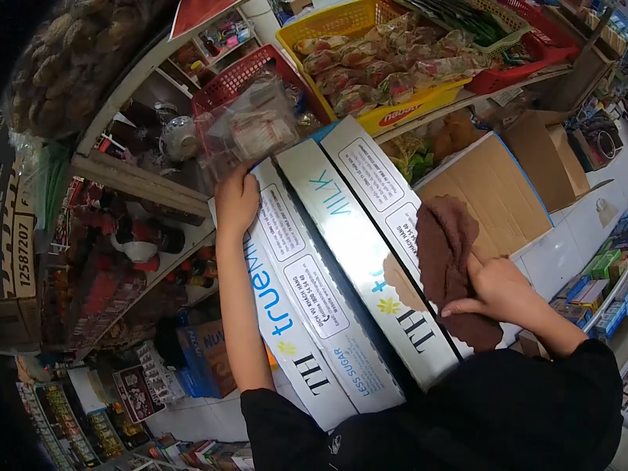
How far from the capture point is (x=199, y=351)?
2.310 feet

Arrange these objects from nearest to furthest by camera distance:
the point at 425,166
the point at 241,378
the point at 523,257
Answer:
1. the point at 241,378
2. the point at 425,166
3. the point at 523,257

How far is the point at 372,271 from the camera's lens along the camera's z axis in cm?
29.3

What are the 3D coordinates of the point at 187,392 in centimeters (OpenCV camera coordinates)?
(-64.9, 75.4, 88.6)

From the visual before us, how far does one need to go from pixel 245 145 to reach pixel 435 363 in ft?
1.494

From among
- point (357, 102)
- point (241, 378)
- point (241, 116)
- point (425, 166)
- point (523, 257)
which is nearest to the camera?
point (241, 378)

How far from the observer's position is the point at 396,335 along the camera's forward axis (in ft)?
0.886

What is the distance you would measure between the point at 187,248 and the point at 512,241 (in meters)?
0.799

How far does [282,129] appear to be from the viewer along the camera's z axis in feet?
1.330

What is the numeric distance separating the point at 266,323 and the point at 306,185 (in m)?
0.196

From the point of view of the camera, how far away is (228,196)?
0.309m

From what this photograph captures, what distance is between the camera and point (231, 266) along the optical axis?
0.304 m

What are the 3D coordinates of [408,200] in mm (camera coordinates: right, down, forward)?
(119, -45, 289)

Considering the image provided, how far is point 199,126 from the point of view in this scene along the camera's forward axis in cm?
45.8

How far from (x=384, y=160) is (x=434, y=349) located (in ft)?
0.843

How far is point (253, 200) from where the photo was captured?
0.321 metres

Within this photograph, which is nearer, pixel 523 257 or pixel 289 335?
pixel 289 335

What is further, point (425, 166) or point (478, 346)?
point (425, 166)

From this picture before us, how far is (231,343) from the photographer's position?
293 mm

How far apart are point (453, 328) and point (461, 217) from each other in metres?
0.143

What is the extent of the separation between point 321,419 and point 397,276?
0.233 metres

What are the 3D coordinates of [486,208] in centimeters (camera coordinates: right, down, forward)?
(42.0, -6.9, 48.7)

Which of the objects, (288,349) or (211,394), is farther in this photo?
(211,394)
